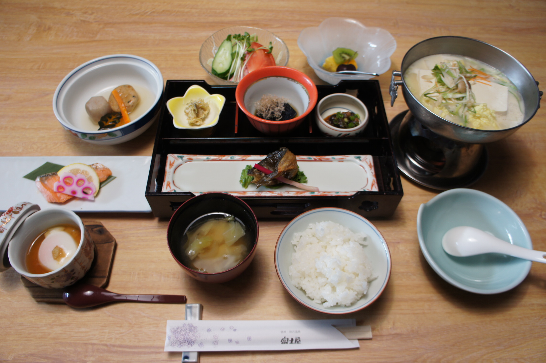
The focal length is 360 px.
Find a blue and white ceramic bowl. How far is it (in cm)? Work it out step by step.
Location: (355, 226)
Opposite edges: (275, 245), (390, 268)
Size in the image = √((390 − 275)² + (268 − 245)²) = 117 px
True size ≈ 11.2 cm
Depth = focal length × true size ÷ size in the image = 360 × 11.2 ÷ 117 = 34.5 cm
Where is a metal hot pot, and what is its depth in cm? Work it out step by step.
Location: (443, 136)
Opposite edges: (414, 180), (495, 47)
Size in the image = √((495 − 414)² + (180 − 47)²) = 156 px
True size ≈ 18.0 cm
Depth = focal length × true size ÷ size in the image = 360 × 18.0 ÷ 156 = 41.5 cm
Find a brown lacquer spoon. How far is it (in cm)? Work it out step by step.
Location: (106, 297)
Opposite edges: (63, 294), (185, 300)
Size in the image = √((185 − 63)² + (300 − 294)²) = 122 px
True size ≈ 11.6 cm
Depth = focal length × true size ÷ size in the image = 360 × 11.6 ÷ 122 = 34.2 cm
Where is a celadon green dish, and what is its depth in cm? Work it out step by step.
Location: (484, 220)
Opposite edges: (428, 201), (521, 281)
Size in the image = √((521 − 428)² + (281 − 201)²) = 123 px
True size ≈ 12.6 cm
Depth = focal length × true size ÷ size in the image = 360 × 12.6 ÷ 123 = 36.9 cm
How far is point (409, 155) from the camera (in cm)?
43.4
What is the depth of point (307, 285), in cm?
32.9
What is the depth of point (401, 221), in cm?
40.5
